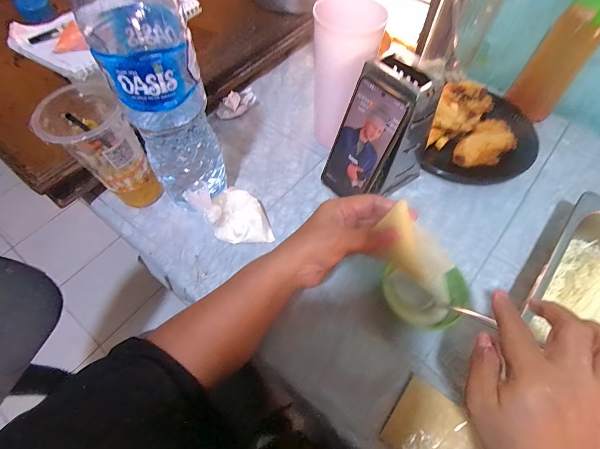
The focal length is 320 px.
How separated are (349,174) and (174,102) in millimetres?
235

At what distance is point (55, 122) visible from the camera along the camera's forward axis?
0.357m

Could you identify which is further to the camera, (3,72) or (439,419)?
(3,72)

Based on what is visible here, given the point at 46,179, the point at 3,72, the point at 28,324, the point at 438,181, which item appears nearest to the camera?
the point at 46,179

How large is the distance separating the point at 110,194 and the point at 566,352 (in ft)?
1.804

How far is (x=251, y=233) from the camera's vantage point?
429mm

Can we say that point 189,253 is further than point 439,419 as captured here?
Yes

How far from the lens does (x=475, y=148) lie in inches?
18.93

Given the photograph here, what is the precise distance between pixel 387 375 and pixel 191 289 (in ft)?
0.833

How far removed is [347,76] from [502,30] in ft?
1.132

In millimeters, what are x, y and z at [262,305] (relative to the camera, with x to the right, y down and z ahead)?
(-38, 81, 322)

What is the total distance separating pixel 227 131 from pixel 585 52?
21.52 inches

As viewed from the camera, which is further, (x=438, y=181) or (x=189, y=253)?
(x=438, y=181)

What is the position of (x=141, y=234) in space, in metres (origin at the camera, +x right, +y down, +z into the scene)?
(-0.219, 0.014, 0.447)

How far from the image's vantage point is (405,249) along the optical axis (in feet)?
0.974

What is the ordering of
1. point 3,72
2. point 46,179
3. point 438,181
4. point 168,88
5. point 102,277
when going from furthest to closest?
point 102,277 > point 3,72 > point 438,181 > point 46,179 > point 168,88

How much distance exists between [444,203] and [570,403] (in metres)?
0.309

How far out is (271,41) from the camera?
1.900 feet

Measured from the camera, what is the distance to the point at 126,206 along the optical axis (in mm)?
467

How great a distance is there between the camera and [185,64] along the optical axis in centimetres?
29.8

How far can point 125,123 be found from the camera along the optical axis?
37.8 centimetres

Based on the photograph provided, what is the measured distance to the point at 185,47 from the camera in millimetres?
293

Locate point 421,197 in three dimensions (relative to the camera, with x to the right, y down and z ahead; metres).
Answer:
(0.180, -0.041, 0.477)
